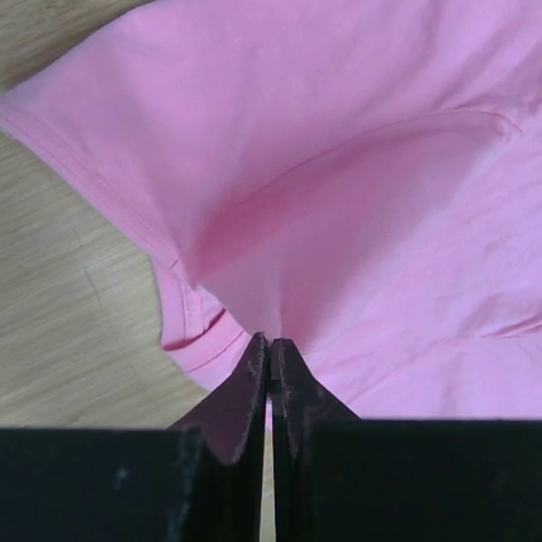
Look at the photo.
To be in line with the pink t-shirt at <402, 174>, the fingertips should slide 66 mm to the right.
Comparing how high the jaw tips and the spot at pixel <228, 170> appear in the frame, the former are lower.
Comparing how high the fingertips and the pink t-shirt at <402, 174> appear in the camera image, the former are lower.
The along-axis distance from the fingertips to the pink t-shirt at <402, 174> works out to 125 mm.
